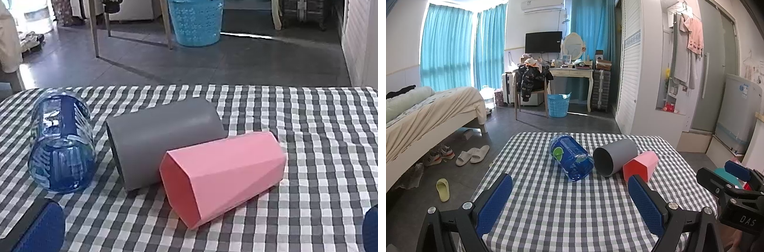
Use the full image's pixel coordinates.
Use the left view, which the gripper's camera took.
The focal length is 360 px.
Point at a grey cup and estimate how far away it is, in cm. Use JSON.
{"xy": [166, 142], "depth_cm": 31.4}
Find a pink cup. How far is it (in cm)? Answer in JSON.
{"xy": [225, 177], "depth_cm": 27.5}
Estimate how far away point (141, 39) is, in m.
2.33
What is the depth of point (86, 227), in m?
0.29
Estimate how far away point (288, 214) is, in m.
0.30
